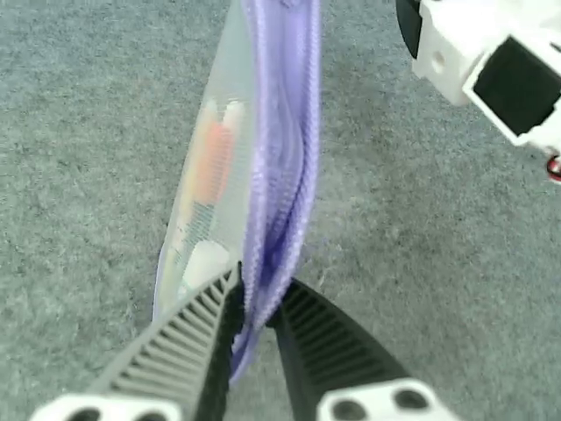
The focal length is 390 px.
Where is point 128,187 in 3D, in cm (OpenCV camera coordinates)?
(-11.1, -1.7, 29.4)

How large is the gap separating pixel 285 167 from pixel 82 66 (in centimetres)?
27.9

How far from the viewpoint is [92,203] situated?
282 mm

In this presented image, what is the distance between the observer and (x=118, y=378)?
83mm

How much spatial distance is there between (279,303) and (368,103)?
335 millimetres

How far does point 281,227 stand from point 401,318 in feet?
0.82

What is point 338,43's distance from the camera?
41.9 centimetres

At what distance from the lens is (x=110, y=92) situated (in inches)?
12.45

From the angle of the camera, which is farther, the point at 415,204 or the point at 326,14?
the point at 326,14

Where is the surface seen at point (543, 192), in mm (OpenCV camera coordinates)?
(296, -20, 443)

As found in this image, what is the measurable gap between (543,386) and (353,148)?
274 mm

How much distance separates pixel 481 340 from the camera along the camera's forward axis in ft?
1.15

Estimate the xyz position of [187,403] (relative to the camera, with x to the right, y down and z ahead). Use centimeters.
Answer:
(-1.8, 3.7, 7.7)

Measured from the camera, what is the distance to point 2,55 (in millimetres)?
298

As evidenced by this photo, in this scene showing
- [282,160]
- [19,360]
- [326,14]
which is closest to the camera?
[282,160]

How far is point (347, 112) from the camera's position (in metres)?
0.39

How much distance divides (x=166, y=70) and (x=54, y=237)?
6.52 inches

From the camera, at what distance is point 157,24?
35.4 cm

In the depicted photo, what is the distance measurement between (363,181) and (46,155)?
259 mm

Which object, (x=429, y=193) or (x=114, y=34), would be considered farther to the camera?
(x=429, y=193)

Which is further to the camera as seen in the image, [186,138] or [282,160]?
[186,138]

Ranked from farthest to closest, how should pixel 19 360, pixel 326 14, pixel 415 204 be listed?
pixel 326 14
pixel 415 204
pixel 19 360

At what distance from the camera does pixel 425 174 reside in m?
0.40
